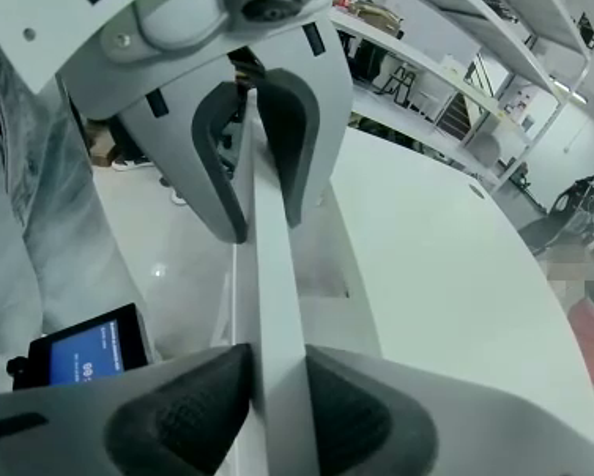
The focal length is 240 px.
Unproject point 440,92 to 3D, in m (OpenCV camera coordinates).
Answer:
(2.470, -2.413, 3.326)

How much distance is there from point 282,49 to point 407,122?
5.461 feet

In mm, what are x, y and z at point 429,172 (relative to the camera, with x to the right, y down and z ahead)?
(314, -151, 515)

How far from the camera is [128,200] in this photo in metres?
1.07

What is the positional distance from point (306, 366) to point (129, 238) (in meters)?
1.17

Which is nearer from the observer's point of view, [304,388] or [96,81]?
[96,81]

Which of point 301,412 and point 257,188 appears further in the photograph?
point 257,188

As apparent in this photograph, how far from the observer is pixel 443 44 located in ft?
8.62

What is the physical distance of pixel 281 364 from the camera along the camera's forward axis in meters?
0.10

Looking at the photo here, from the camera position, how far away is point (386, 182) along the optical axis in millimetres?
408

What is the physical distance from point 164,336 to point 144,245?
0.44 meters

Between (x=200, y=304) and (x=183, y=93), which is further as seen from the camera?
(x=200, y=304)

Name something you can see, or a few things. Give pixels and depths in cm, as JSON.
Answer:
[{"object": "table", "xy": [443, 290], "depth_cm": 28.3}, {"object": "backrest", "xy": [270, 275], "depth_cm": 11.6}]

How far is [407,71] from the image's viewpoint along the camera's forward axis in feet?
11.15

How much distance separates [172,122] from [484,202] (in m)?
0.73

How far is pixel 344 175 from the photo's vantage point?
0.37 meters

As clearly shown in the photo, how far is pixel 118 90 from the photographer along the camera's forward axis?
0.211ft

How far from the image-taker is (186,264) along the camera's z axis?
100.0 cm
